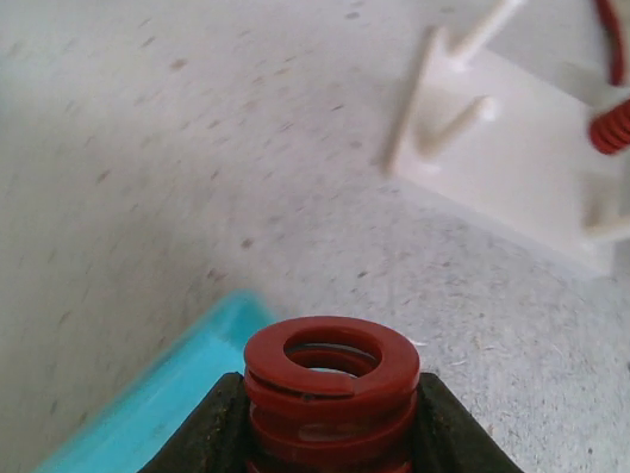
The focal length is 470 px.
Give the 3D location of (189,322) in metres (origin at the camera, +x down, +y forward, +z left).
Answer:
(0.041, 0.226, 0.060)

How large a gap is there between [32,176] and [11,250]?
0.037 m

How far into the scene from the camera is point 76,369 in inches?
8.15

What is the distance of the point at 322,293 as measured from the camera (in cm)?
24.8

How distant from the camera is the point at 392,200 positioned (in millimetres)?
279

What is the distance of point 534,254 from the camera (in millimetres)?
292

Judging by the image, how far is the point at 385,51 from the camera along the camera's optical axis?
1.007 feet

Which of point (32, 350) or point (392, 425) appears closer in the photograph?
point (392, 425)

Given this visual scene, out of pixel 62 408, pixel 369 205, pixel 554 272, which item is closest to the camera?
pixel 62 408

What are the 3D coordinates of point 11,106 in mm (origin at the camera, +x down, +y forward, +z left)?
(-65, 235, 152)

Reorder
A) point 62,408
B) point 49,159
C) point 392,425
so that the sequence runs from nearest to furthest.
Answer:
point 392,425
point 62,408
point 49,159

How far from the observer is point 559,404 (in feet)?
0.877

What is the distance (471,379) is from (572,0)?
0.326 meters

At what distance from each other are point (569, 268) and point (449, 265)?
89 millimetres

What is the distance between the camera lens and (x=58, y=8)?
0.258 meters

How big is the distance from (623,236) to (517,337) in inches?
3.35

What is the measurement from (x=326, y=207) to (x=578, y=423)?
7.71 inches

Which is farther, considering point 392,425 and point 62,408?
point 62,408

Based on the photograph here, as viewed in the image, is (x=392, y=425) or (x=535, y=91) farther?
(x=535, y=91)

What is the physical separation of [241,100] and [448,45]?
14.4 cm

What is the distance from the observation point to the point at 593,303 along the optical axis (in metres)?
0.295

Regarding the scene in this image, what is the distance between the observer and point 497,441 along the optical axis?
9.87 inches

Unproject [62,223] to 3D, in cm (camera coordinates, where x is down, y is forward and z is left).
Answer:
(-0.6, 22.2, 11.9)
